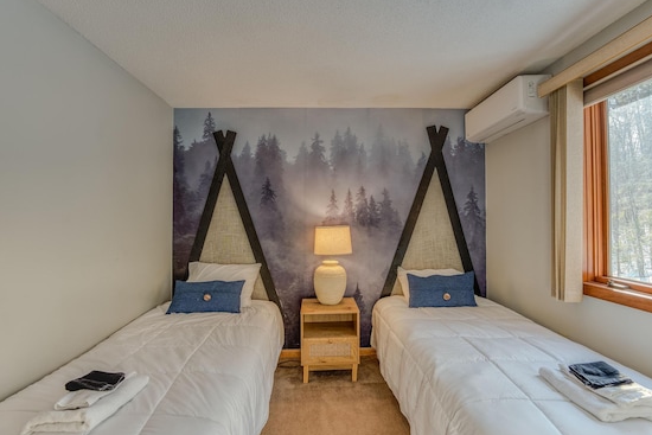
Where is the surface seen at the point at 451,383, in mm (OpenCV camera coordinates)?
(589, 778, 1509)

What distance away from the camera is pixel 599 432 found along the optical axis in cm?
111

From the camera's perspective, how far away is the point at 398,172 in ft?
10.4

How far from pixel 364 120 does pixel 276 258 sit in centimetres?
158

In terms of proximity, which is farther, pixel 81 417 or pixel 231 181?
pixel 231 181

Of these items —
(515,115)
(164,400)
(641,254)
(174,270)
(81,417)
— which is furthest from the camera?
(174,270)

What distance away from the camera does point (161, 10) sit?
1.71 metres

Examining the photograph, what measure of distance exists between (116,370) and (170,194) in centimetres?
179

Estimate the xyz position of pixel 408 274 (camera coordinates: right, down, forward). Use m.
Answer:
(0.74, 0.51, 2.90)

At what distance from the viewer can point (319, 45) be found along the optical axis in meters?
2.02

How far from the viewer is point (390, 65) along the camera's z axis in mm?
2275

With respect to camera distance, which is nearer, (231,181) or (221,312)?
(221,312)

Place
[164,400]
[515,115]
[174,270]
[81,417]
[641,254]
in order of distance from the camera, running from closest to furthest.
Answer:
[81,417] < [164,400] < [641,254] < [515,115] < [174,270]

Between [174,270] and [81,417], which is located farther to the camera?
[174,270]

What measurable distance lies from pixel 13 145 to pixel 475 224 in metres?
3.36

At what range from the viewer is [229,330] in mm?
2212

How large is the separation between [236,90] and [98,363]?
2.12 m

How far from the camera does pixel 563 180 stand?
200 centimetres

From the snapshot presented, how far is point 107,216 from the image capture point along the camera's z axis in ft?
7.13

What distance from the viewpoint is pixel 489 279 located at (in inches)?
123

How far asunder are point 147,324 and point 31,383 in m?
0.74

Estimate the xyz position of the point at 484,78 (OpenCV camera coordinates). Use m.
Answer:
(1.23, -1.07, 2.49)

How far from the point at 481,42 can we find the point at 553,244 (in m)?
1.38
